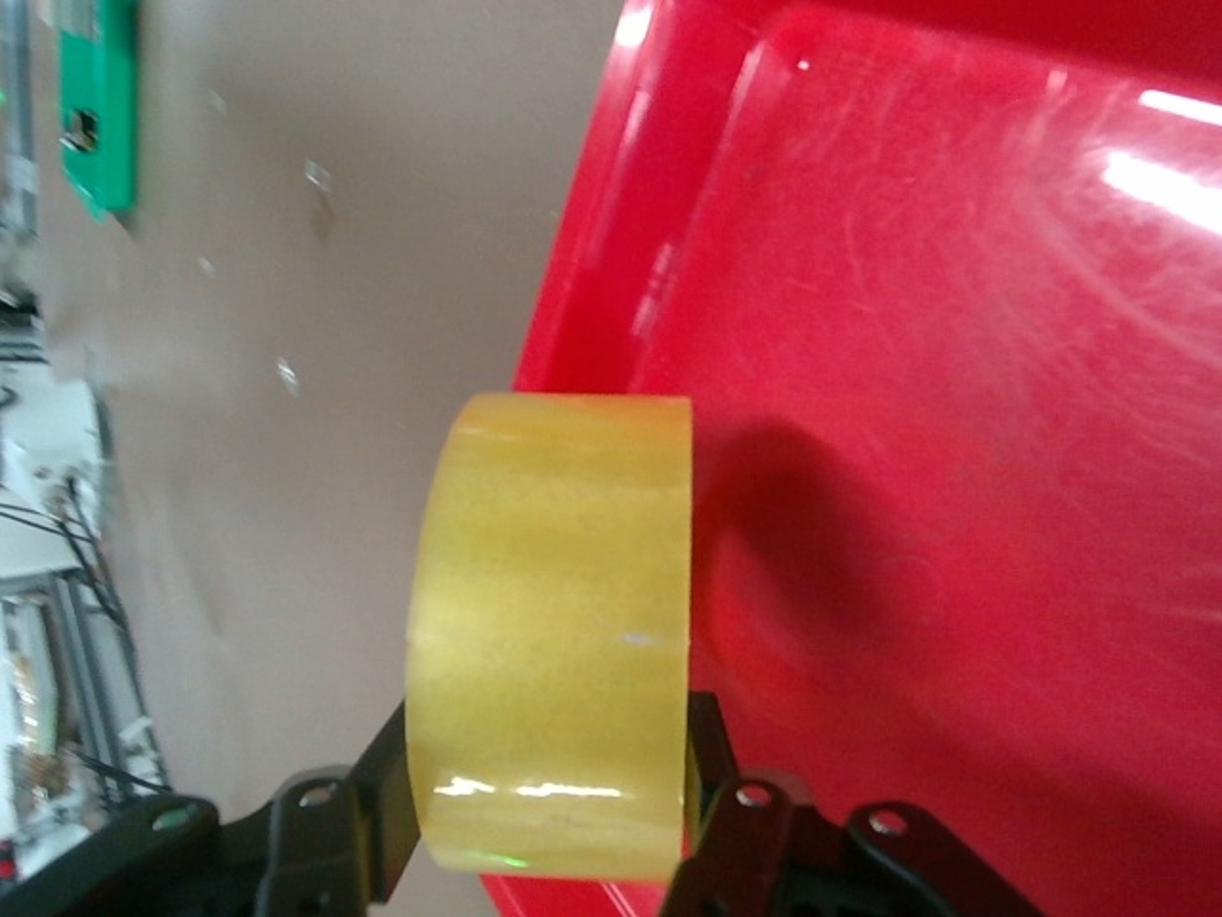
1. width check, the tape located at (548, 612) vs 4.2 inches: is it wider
no
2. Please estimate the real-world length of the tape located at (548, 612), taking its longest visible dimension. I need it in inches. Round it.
4 inches
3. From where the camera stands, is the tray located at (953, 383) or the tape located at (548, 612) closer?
the tape
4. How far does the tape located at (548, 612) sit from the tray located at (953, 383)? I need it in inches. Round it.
4 inches
